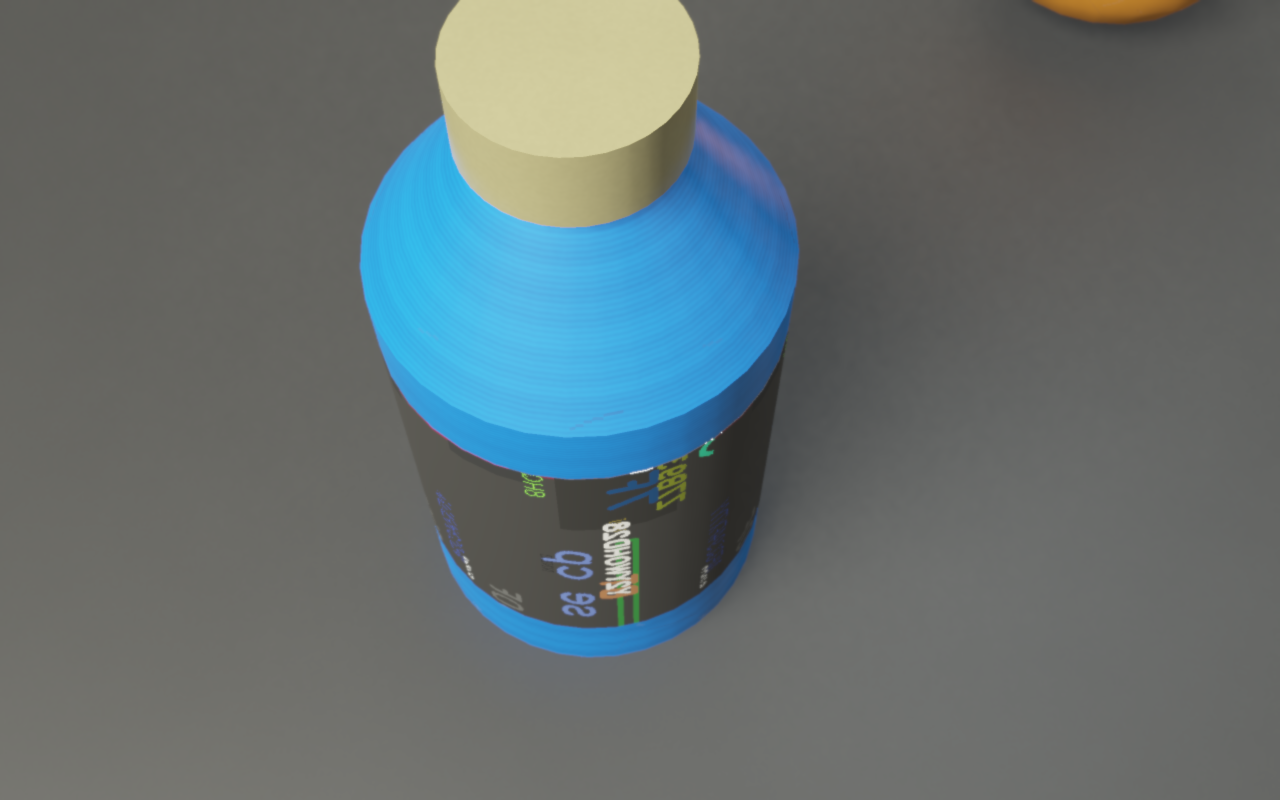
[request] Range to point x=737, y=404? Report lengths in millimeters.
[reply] About 195 millimeters.
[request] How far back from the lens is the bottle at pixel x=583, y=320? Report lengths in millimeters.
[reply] About 177 millimeters.
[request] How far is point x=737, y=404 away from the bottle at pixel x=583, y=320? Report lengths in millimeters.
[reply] About 29 millimeters.
